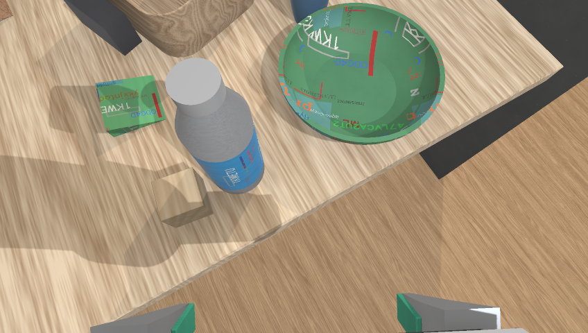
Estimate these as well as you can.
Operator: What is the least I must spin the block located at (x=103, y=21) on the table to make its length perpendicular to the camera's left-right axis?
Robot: About 51°
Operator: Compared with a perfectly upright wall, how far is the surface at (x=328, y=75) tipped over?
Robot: About 90°
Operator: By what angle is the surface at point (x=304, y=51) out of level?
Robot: About 42°
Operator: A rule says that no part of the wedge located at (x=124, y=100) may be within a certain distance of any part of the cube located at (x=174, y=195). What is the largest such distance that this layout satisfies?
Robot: About 0.076 m
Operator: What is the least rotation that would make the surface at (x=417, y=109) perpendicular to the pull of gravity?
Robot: About 48°
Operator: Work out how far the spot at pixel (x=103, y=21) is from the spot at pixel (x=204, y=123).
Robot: About 0.224 m
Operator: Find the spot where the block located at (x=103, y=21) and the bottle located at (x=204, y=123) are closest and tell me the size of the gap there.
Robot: About 0.161 m
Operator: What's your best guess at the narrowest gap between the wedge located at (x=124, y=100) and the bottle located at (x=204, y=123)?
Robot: About 0.068 m
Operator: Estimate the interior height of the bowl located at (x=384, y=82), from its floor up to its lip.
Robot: About 0.034 m
